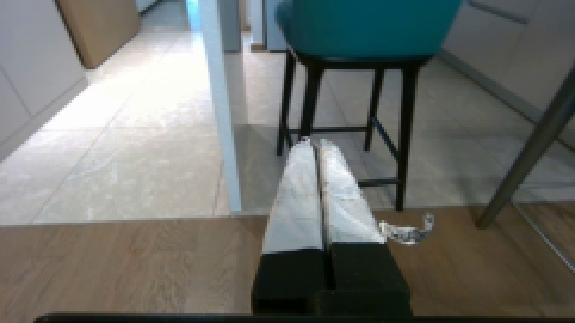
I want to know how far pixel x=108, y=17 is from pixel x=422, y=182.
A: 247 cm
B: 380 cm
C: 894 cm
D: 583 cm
A
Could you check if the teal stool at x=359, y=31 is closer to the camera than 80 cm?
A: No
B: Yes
B
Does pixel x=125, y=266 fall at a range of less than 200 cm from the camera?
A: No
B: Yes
B
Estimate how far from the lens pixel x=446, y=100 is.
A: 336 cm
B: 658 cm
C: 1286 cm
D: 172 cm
D
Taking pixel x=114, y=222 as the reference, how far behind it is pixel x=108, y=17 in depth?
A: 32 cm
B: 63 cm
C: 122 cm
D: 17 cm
C
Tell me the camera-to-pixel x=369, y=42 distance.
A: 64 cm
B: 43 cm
A
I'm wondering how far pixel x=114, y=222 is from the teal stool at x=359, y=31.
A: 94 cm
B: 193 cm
A
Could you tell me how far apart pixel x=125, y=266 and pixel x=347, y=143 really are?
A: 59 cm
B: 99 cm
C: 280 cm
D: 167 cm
B
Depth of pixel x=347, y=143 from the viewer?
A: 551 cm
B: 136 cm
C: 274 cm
B
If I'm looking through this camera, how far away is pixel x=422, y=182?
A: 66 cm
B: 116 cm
B
